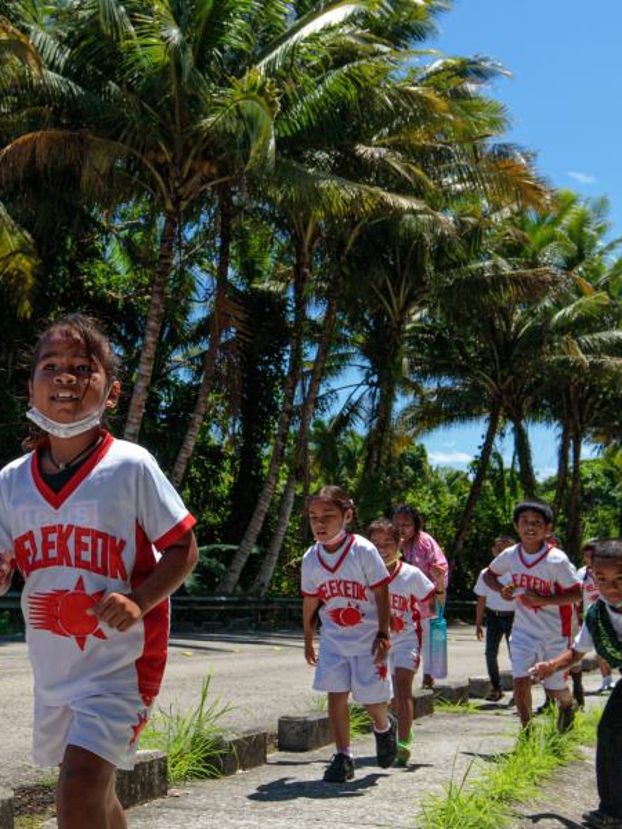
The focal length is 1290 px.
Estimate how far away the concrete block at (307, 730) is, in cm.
825.0
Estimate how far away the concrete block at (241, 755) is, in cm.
723.4
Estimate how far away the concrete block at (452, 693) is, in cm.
1154.7
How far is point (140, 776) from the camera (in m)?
6.027
